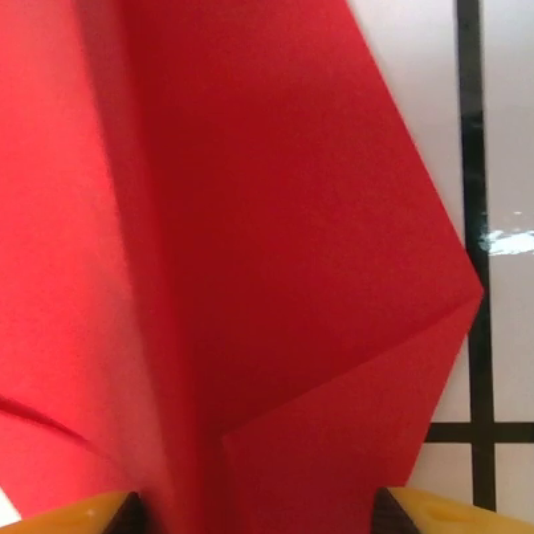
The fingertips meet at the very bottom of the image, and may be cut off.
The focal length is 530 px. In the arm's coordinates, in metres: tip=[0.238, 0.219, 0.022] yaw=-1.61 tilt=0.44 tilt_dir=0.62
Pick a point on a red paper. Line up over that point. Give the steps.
Red paper: pixel (200, 288)
Spot straight below the gripper: (264, 504)
Gap right in the picture ≈ -0.011 m
Gap up in the picture ≈ 0.041 m
Picture right, in the arm's axes = (cos(yaw), sin(yaw)) = (cos(-1.61), sin(-1.61)) = (-0.039, -0.999)
Picture up, in the arm's axes = (-sin(yaw), cos(yaw)) = (0.999, -0.039)
Move = gap right * picture right + gap up * picture up = -0.011 * (-0.039, -0.999) + 0.041 * (0.999, -0.039) = (0.041, 0.009) m
Target = tip + move = (0.238, 0.219) + (0.041, 0.009) = (0.279, 0.228) m
Length of the move = sqrt(0.041^2 + 0.009^2) = 0.042 m
Lined up before moving (within 0.02 m)? 0.042 >= 0.02, so no
